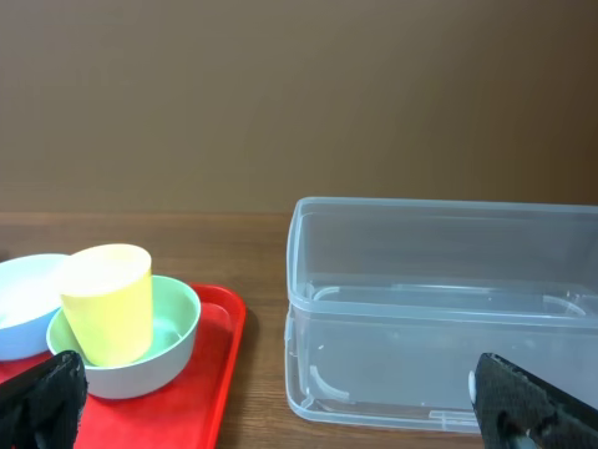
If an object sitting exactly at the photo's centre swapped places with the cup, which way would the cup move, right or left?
right
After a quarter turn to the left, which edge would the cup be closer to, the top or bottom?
bottom
